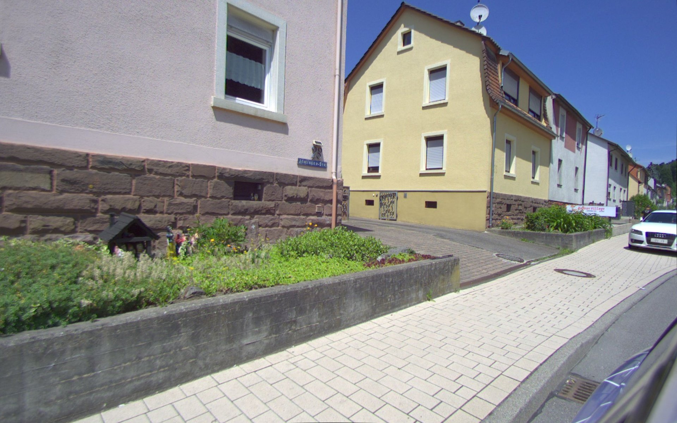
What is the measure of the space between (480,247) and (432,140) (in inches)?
269

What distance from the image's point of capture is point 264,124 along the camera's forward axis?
251 inches

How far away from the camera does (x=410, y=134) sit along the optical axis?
1592cm

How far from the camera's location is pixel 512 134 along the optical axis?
14945 millimetres

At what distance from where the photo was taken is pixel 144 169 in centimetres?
494

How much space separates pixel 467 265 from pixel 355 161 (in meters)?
11.5

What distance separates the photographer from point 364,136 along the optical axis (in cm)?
1788

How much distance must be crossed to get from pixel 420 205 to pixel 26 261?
46.7ft

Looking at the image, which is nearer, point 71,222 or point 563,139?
point 71,222

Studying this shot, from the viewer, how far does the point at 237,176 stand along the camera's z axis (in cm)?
593

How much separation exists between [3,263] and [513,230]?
1354 cm

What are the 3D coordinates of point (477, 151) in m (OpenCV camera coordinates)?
(5.60, -2.09, 13.69)

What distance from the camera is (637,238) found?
38.8 ft

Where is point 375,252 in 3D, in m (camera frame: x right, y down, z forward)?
(0.61, 0.64, 5.16)

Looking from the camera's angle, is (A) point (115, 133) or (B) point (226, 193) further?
(B) point (226, 193)

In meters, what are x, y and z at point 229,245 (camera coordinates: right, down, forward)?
(-1.49, 0.52, 4.99)

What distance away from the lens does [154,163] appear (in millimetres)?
5041

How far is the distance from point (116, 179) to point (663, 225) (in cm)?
1523

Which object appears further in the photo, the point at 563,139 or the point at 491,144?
the point at 563,139

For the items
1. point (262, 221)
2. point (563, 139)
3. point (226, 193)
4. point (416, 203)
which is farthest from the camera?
point (563, 139)

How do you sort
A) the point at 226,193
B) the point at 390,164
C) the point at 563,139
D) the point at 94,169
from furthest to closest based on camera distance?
the point at 563,139 → the point at 390,164 → the point at 226,193 → the point at 94,169

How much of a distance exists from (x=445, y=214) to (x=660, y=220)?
7.08 meters

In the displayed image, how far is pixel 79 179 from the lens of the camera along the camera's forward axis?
440 cm
